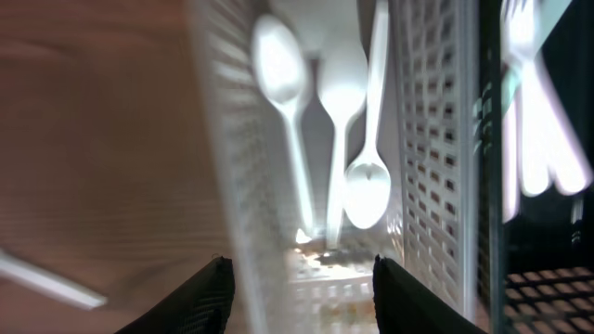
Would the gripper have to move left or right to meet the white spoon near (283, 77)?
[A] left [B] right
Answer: A
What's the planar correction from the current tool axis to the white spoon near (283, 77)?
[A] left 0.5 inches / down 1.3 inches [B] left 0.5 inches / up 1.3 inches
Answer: B
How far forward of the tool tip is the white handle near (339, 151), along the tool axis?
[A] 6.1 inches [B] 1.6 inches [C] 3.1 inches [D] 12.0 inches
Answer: A
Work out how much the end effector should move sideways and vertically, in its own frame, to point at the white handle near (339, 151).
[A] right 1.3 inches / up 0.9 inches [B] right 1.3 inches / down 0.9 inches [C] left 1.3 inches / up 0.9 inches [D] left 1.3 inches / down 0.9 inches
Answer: B
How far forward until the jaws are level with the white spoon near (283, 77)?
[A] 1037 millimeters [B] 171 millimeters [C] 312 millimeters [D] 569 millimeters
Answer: B
